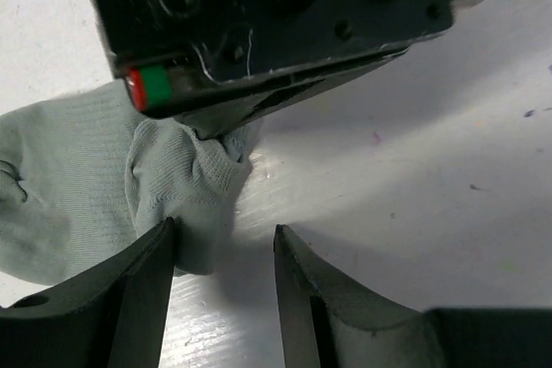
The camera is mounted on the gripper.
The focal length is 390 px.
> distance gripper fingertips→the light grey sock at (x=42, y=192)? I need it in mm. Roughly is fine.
83
